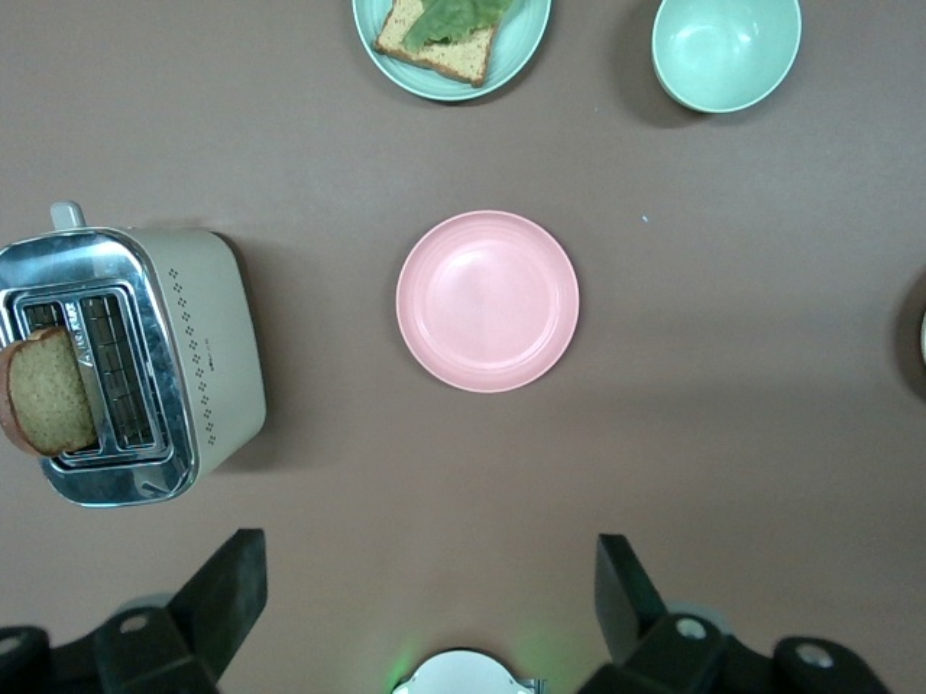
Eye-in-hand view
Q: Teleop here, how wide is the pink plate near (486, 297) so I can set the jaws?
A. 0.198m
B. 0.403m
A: A
